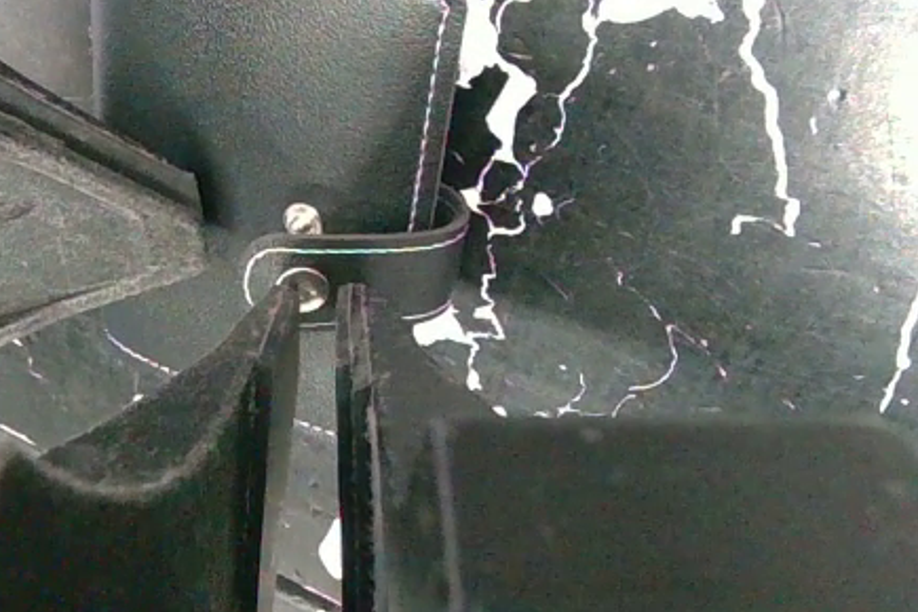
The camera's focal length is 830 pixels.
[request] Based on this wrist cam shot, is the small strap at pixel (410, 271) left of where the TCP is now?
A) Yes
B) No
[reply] B
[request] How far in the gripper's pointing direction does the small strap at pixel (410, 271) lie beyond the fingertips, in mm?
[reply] 9 mm
